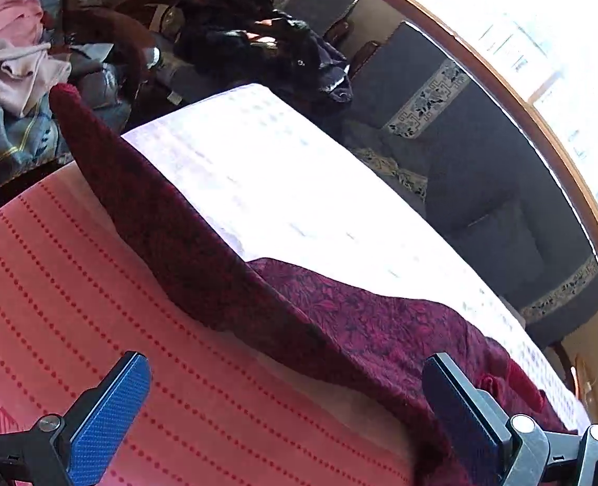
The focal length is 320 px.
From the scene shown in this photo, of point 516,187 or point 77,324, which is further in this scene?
point 516,187

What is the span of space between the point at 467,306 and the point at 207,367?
37.5 cm

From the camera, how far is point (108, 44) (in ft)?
2.136

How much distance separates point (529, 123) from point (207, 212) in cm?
137.0

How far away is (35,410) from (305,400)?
0.579ft

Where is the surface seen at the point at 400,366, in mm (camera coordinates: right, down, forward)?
(87, 104, 251)

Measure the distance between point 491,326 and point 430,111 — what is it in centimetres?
89.5

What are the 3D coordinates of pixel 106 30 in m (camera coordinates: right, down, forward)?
(-0.527, -0.608, 0.633)

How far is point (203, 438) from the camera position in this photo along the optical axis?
158 mm

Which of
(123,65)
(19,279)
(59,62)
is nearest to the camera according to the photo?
(19,279)

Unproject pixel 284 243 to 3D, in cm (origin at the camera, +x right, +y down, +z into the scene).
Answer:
(-1.2, 0.0, 28.4)

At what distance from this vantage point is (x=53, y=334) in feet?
0.463

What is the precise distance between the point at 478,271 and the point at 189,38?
49.73 inches

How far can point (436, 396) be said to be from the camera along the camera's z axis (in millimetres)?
84

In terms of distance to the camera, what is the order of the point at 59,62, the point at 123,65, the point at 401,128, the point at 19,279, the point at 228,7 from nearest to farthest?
the point at 19,279, the point at 59,62, the point at 123,65, the point at 228,7, the point at 401,128

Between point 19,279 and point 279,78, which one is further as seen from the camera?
point 279,78

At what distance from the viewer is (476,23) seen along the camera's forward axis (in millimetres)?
1071

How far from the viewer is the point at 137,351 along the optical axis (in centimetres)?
16.7

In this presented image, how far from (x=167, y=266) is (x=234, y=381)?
85 mm

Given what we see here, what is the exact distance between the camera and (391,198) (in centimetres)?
45.1

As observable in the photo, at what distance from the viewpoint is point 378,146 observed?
3.590ft

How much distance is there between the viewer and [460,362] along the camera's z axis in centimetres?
29.5

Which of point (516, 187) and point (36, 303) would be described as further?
point (516, 187)
